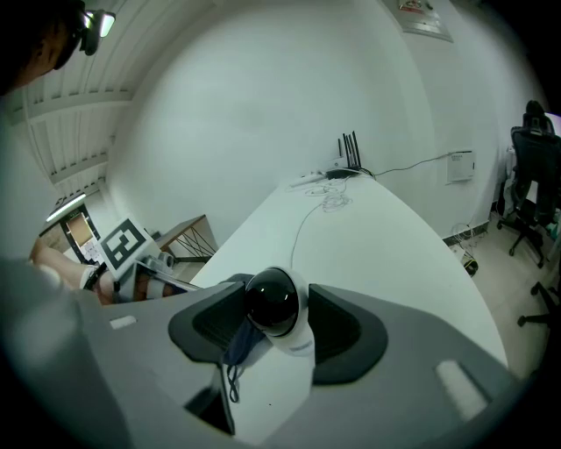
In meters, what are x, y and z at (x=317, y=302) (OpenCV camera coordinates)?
(0.029, 0.062, 0.088)

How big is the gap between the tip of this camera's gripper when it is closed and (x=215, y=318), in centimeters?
5.2

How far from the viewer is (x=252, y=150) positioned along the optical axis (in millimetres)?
941

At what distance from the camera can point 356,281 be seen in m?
0.185

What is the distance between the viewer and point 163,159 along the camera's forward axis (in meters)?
1.134

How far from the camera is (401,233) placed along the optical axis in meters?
0.218

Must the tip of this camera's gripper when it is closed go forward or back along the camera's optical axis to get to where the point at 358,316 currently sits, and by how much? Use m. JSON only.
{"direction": "back", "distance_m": 0.052}

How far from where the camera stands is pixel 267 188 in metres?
1.062

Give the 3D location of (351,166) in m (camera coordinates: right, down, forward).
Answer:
(0.382, -0.284, 0.612)

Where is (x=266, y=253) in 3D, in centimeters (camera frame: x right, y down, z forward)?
(-3.4, 8.8, 34.0)

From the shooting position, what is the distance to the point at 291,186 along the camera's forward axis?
0.859 meters

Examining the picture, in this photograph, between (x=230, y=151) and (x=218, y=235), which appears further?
(x=218, y=235)

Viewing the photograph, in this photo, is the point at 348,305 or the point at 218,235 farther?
the point at 218,235

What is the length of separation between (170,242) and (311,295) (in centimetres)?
137.0

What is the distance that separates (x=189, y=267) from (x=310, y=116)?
2304mm

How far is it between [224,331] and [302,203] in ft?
1.704

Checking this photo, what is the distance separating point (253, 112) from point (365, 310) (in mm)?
1146

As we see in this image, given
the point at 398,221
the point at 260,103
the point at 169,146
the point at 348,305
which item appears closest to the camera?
the point at 348,305

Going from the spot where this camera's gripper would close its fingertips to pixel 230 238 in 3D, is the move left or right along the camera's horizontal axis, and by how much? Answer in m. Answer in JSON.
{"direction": "left", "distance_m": 0.177}

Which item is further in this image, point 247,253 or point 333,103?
point 333,103

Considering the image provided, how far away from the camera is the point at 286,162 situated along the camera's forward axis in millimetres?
937

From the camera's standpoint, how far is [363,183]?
0.508 meters

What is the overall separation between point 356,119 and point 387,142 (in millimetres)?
262

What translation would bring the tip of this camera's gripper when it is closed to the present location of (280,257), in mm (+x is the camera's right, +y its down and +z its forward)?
(10, 35, 201)

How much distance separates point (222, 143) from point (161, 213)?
56.53 inches

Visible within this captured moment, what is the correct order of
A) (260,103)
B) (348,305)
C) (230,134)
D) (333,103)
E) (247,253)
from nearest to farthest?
(348,305)
(247,253)
(333,103)
(260,103)
(230,134)

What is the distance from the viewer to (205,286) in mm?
295
